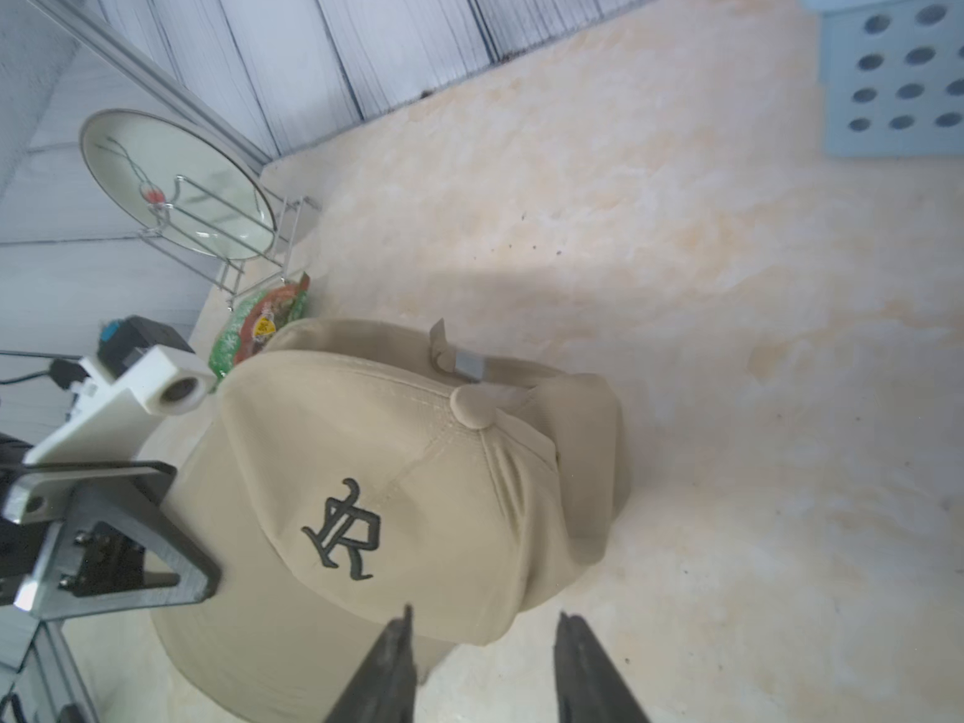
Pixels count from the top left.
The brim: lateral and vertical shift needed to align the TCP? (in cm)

left: 11 / down: 12

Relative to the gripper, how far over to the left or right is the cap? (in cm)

left: 5

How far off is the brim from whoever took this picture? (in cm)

22

